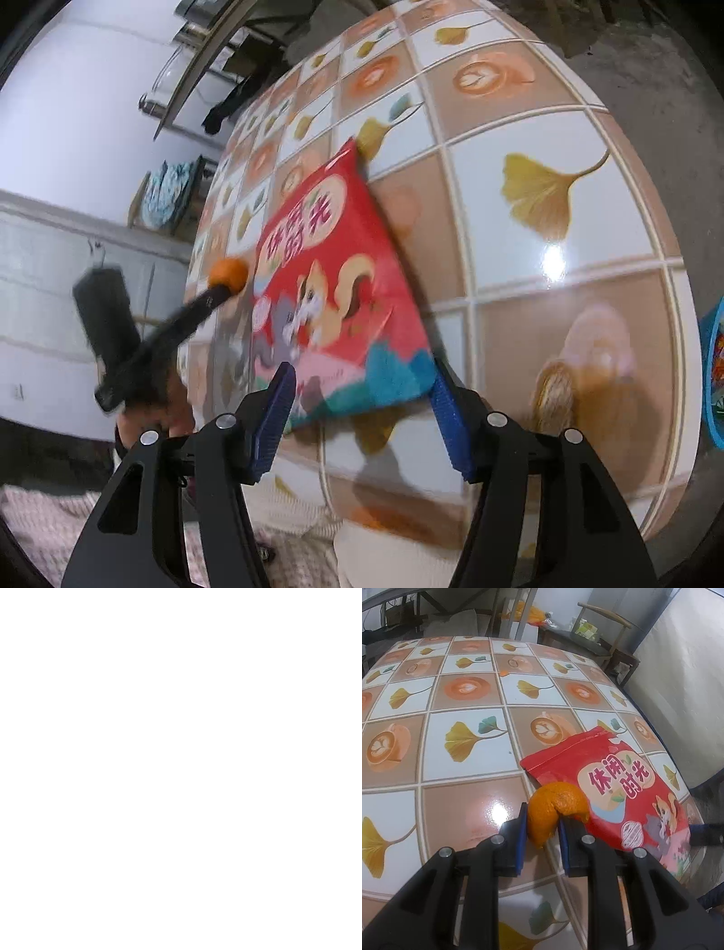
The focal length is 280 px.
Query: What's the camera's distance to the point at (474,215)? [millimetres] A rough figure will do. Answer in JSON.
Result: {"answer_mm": 125}
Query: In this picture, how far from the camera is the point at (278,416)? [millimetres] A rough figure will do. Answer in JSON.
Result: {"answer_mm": 92}
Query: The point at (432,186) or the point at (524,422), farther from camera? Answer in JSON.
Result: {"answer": "point at (432,186)"}
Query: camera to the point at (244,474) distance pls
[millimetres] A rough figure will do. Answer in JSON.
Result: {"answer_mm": 62}
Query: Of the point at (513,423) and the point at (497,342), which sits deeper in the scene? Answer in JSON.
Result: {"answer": "point at (497,342)"}
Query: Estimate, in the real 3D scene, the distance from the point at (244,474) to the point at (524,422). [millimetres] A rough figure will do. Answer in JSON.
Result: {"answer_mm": 103}
